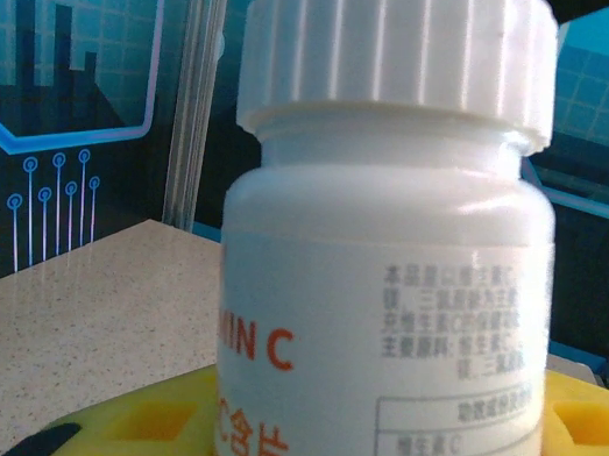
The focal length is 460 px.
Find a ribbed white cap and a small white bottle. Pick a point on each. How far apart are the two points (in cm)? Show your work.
Ribbed white cap: pixel (448, 35), depth ≈ 4.7 cm
Small white bottle: pixel (389, 237), depth ≈ 4.7 cm
Gap across the image ≈ 2.2 cm
Depth gap = 4.7 − 4.7 = 0.0 cm
Straight-line distance = √(gap across the image² + depth gap²) = √(2.2² + 0.0²) = 2.2 cm
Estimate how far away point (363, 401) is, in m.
0.047
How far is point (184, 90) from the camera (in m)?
0.697
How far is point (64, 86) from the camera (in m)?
0.503
